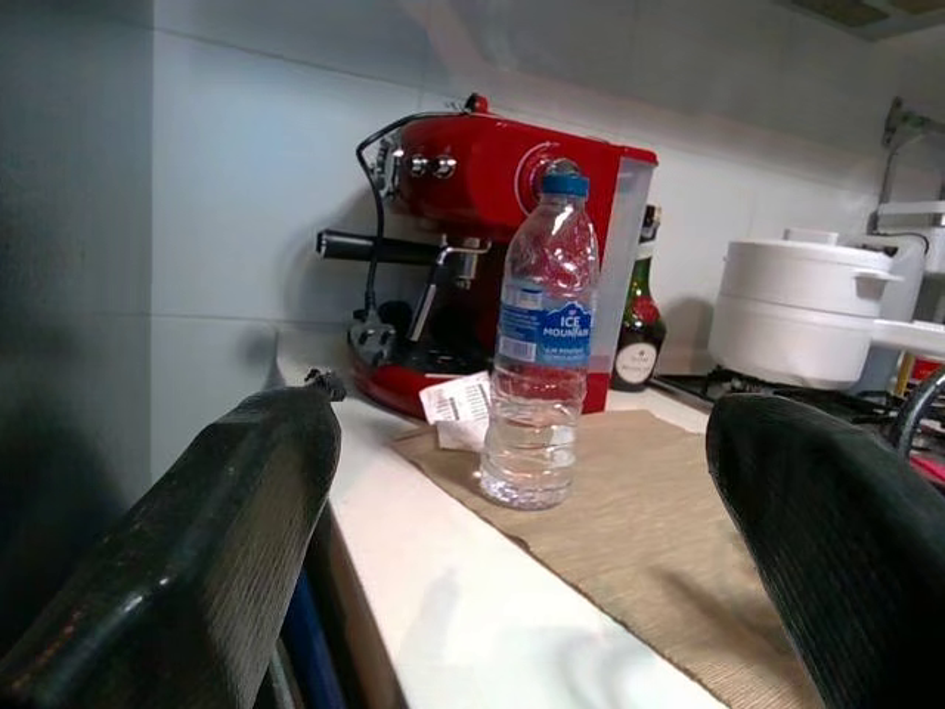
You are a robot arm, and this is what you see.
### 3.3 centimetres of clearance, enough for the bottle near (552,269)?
nope

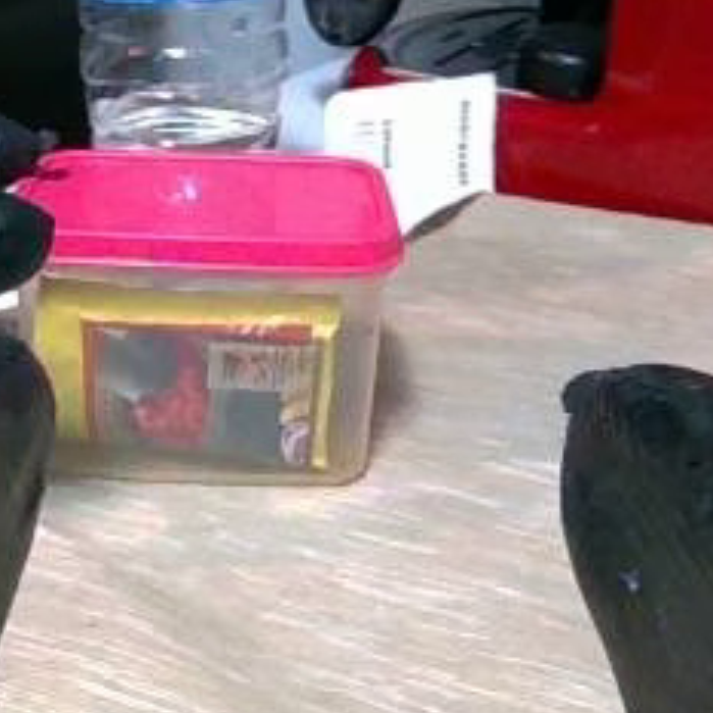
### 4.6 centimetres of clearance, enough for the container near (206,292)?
nope

